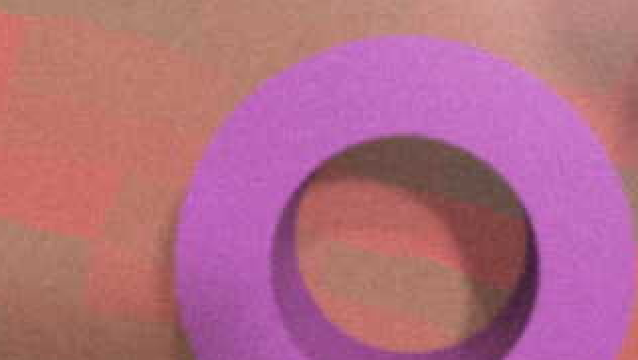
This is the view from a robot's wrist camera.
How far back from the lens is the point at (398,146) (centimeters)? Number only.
12.7
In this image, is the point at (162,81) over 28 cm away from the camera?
no
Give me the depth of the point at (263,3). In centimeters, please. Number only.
12.7
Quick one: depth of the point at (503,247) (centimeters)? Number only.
12.7
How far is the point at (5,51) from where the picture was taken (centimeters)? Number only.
13.3
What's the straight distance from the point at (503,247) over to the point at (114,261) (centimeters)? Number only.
5.4
